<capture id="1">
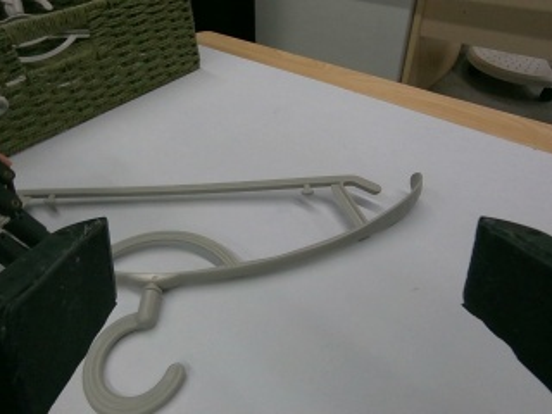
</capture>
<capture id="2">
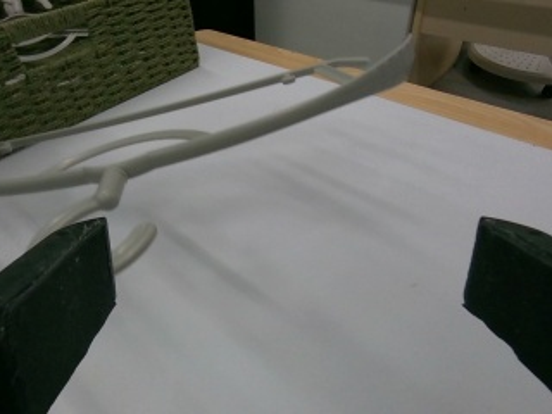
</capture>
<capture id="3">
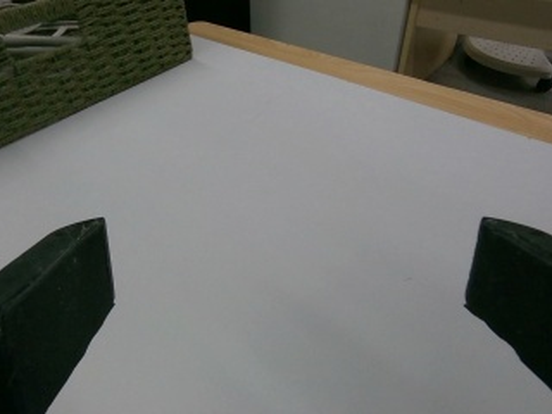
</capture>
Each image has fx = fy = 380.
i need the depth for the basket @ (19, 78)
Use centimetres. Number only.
37.3
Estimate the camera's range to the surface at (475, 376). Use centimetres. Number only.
21.0
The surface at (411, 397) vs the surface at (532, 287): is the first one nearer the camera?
No.
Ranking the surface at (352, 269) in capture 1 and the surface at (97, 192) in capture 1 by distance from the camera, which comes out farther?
surface at (97, 192) in capture 1
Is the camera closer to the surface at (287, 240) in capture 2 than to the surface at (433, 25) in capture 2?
Yes.
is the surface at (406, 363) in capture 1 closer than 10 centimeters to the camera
No.
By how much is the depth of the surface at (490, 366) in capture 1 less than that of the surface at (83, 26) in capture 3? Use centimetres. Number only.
18.2
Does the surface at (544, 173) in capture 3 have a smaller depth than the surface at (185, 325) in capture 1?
No.
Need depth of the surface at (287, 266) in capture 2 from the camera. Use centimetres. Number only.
27.4
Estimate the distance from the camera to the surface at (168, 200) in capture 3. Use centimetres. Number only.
31.9
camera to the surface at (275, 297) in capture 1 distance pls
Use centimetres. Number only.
25.6
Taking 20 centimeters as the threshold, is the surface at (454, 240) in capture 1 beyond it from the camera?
Yes.
